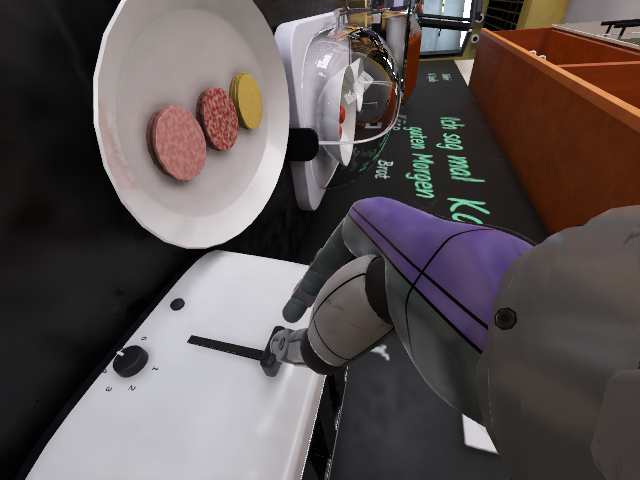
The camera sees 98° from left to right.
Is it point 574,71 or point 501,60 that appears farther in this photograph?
point 501,60

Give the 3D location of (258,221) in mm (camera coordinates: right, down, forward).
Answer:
(-112, -34, 505)

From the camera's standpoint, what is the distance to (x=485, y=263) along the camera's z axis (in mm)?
61

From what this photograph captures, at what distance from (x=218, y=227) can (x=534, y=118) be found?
3.343 feet

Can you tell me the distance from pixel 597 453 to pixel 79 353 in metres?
0.307

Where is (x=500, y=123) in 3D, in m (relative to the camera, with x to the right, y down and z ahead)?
(0.757, -0.489, 1.163)

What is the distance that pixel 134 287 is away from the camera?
269 millimetres

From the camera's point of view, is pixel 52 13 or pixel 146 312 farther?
pixel 146 312

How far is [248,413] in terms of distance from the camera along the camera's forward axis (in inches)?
7.88

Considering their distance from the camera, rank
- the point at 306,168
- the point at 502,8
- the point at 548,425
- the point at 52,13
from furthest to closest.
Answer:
the point at 502,8 > the point at 306,168 > the point at 52,13 > the point at 548,425

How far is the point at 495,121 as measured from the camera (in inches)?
48.37

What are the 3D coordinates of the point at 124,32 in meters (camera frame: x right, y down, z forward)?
(-0.145, -0.154, 0.206)

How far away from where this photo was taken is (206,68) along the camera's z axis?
0.324 meters

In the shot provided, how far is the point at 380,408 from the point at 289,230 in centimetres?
40.2

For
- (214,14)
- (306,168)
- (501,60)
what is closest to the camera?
(214,14)

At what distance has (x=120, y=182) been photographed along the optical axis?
207mm

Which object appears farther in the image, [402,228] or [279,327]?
[279,327]

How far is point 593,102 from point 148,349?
2.990 feet

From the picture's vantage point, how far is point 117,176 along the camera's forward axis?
20.4cm

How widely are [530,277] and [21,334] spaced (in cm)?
28.4

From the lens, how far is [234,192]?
397 millimetres

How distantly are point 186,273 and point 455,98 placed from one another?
6.187 feet

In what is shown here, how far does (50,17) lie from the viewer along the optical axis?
0.186m
